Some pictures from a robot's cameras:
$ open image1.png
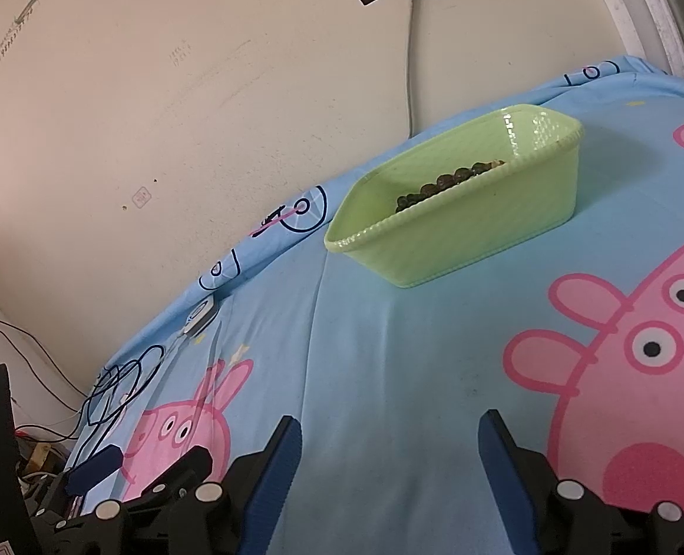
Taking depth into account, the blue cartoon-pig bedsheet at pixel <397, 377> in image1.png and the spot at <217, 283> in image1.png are 0.400 m apart.
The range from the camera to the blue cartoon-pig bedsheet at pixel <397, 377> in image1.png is 0.173 m.
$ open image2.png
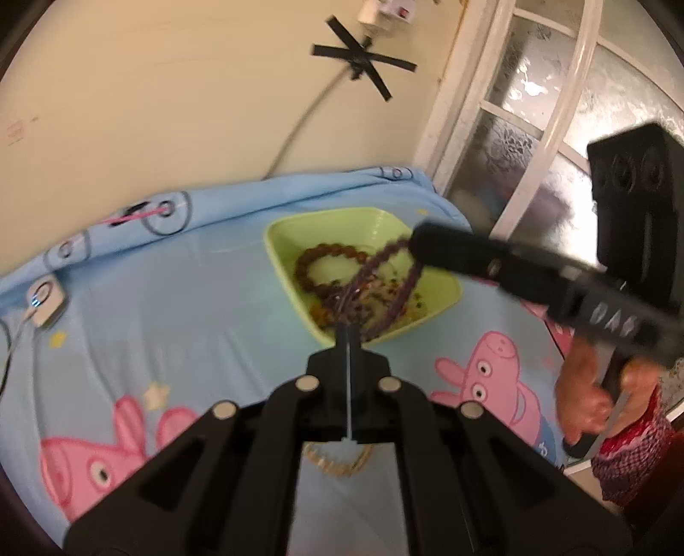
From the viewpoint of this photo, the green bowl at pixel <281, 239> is 0.284 m away.
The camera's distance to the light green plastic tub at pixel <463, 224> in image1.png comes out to 0.189 m.
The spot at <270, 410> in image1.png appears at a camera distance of 0.218 m.
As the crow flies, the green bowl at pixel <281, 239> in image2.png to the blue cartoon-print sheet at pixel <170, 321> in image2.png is 0.149 m.
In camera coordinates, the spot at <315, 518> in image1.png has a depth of 0.132 m.
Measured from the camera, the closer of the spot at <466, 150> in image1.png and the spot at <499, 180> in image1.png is the spot at <499, 180> in image1.png.
